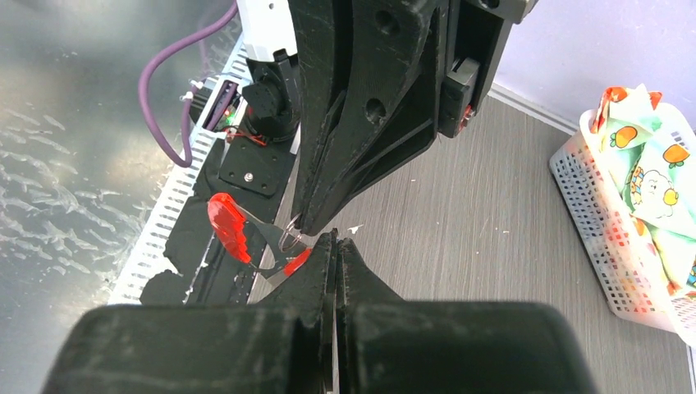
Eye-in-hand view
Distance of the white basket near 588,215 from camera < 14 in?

No

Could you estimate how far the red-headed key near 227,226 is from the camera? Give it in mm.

228 mm.

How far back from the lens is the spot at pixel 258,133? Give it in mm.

The spot at pixel 258,133 sits about 439 mm away.

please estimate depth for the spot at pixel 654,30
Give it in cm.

Approximately 54.4 cm.

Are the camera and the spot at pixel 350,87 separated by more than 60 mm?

Yes

